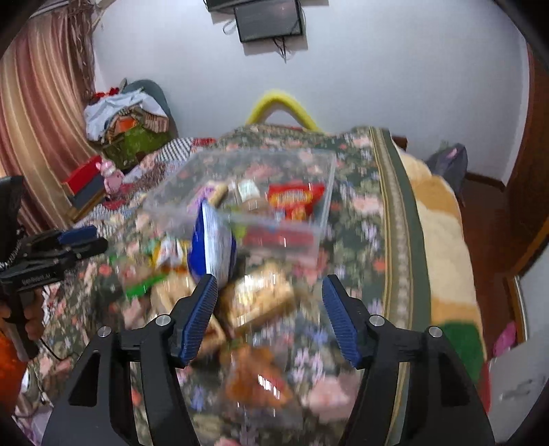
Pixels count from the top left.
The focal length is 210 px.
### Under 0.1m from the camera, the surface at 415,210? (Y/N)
N

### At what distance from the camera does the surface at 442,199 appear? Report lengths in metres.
0.288m

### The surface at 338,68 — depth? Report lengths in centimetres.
99.2cm

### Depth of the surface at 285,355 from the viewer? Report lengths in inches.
7.1in

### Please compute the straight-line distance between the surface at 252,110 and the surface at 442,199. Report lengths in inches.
54.8in

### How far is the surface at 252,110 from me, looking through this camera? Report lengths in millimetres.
1354mm

